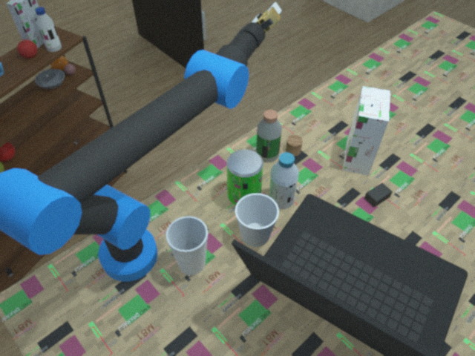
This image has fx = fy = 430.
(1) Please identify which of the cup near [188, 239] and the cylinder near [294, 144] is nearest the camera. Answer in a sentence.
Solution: It looks like the cup is nearer.
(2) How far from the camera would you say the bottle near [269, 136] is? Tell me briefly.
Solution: Somewhere near 93.3 centimetres.
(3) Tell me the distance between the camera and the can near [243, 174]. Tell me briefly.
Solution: Roughly 83.2 centimetres from the viewpoint.
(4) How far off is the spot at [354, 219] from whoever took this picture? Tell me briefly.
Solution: 88.3 centimetres from the camera.
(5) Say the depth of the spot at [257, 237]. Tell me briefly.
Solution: 81.5 centimetres.
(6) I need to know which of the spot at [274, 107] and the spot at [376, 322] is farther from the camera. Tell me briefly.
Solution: Farther: the spot at [274, 107]
